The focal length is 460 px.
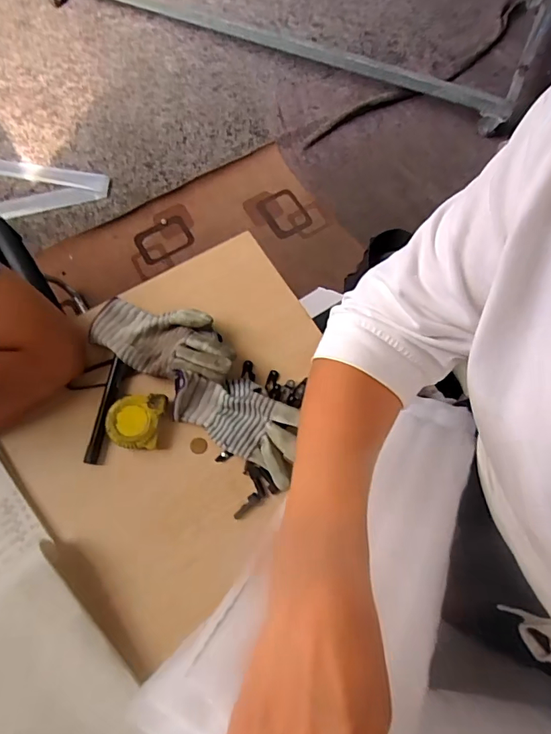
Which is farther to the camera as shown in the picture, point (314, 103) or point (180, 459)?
point (314, 103)

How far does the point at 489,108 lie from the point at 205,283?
1489 mm

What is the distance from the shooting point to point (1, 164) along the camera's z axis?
167.2 centimetres

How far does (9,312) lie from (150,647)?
39.7cm

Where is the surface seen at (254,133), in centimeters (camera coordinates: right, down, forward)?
(-7.8, -89.1, 171.5)

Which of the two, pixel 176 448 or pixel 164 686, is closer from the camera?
pixel 164 686

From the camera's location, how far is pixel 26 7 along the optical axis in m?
1.975

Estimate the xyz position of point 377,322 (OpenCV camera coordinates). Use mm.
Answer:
(71, -31, 315)

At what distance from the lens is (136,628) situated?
51.5 cm

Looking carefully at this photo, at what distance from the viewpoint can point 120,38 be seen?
6.348 feet

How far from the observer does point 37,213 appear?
5.325 feet

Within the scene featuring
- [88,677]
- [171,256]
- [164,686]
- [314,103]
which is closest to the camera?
[164,686]

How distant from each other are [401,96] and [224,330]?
5.167 feet

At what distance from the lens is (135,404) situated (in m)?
0.565

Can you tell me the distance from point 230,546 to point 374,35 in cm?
219.2

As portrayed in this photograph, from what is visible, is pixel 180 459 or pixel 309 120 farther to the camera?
pixel 309 120

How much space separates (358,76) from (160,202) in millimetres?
899

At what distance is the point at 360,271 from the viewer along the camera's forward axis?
56.01 inches

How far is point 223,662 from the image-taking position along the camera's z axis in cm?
25.6

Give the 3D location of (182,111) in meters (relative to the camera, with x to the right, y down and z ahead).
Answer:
(-0.359, -0.995, 1.758)

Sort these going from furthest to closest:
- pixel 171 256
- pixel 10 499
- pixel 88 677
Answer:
1. pixel 171 256
2. pixel 10 499
3. pixel 88 677

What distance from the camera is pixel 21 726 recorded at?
46.4cm

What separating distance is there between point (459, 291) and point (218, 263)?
1.409ft
